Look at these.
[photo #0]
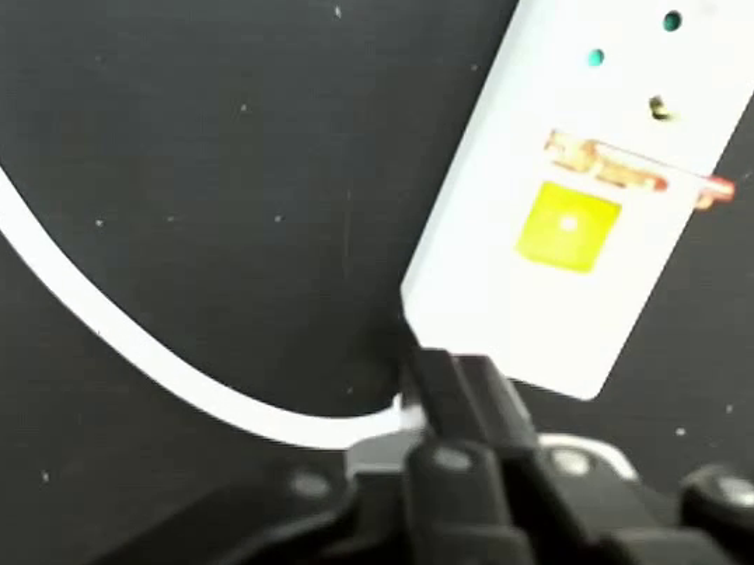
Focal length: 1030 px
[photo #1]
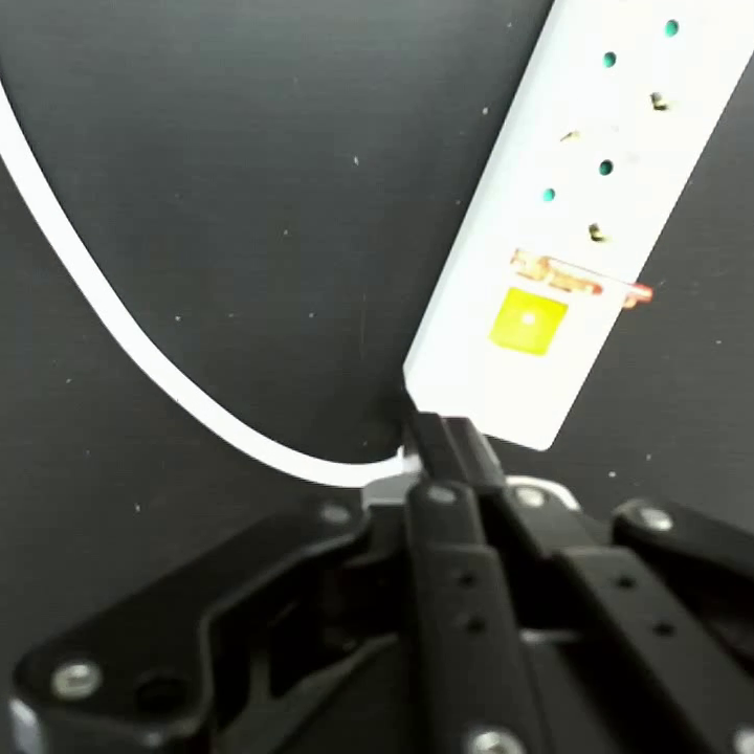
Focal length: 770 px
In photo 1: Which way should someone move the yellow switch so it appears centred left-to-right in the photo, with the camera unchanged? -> Left.
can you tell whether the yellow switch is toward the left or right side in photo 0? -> Right.
